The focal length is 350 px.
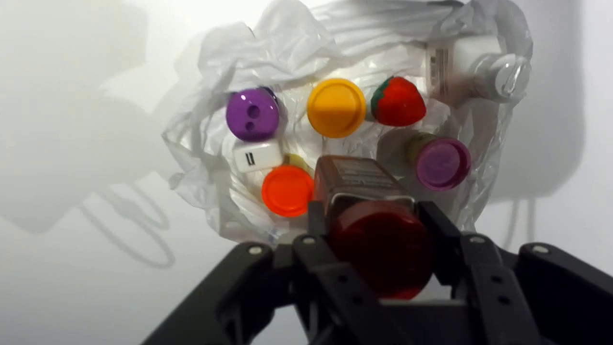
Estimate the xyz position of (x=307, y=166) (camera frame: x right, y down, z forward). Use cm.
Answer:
(0.1, -0.6, 36.6)

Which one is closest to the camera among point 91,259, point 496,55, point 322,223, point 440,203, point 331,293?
point 331,293

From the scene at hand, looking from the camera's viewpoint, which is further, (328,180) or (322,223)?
(328,180)

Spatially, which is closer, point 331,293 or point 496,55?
point 331,293

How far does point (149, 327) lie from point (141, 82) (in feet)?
1.026

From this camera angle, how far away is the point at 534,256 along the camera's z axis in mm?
114

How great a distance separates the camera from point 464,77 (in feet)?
0.881

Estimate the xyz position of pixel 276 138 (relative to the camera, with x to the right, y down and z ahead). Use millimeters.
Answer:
(-28, -31, 325)

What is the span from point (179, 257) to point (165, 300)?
0.230ft

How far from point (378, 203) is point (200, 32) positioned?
0.261 metres

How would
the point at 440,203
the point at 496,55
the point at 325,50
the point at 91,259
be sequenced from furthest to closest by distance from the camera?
the point at 91,259, the point at 440,203, the point at 325,50, the point at 496,55

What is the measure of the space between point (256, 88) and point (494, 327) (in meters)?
0.261

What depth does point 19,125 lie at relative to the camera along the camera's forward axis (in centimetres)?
35.7

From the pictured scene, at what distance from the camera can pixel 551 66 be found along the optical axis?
1.134 feet

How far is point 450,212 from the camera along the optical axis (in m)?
0.344

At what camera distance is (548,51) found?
0.340 m

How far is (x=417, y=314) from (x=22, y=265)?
495 mm

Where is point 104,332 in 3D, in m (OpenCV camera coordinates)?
(-0.262, 0.208, 0.459)

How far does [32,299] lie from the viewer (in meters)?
0.437

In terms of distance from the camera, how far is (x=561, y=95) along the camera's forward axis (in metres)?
0.356

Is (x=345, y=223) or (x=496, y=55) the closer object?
(x=345, y=223)

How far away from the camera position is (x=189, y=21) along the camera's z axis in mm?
324

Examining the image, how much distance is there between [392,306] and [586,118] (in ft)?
1.285
